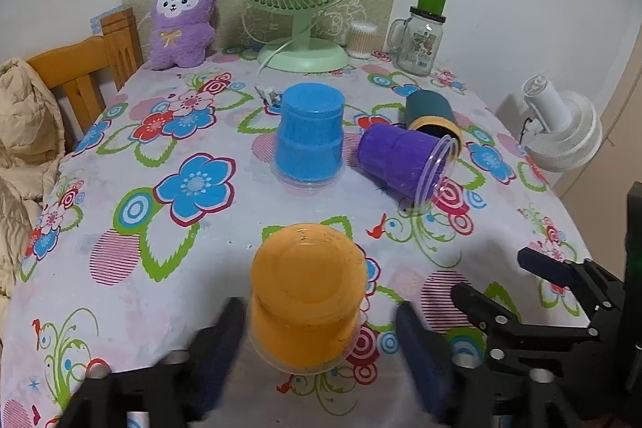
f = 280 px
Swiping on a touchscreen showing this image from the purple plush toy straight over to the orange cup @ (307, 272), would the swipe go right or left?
right

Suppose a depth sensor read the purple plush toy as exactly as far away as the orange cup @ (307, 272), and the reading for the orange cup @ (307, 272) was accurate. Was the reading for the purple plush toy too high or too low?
too low

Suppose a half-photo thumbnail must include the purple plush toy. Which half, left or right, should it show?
left

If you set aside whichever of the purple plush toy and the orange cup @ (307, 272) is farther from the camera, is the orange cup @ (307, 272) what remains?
yes

